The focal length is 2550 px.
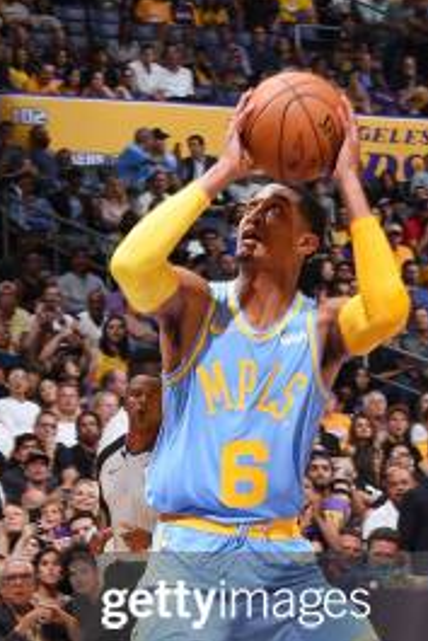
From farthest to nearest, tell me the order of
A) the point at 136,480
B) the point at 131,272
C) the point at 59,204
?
the point at 59,204, the point at 136,480, the point at 131,272

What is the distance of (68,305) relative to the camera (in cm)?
2053

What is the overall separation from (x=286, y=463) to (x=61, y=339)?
458 inches

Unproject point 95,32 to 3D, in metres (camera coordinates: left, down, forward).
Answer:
(1.26, -3.05, 27.14)

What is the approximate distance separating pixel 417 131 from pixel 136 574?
583 inches

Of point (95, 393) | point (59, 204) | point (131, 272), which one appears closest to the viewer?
point (131, 272)

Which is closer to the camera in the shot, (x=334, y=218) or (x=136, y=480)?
(x=136, y=480)

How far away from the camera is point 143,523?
11643 millimetres

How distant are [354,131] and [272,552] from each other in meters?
1.21

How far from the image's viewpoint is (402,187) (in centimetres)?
2520

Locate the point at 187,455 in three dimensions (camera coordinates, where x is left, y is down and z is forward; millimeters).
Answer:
(74, 379, 7137)

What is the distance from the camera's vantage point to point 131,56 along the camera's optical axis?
2632 cm

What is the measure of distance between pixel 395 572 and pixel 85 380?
4739mm

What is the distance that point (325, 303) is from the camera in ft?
24.4

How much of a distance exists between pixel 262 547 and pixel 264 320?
65 cm

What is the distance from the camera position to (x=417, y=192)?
80.8ft

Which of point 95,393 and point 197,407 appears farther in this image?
point 95,393

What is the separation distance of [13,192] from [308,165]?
1550 cm

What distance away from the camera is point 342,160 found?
7125 millimetres

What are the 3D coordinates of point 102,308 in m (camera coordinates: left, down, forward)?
(0.87, -0.09, 20.00)

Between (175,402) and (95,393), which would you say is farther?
(95,393)

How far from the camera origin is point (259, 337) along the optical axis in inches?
284

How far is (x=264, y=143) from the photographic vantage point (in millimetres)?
7003
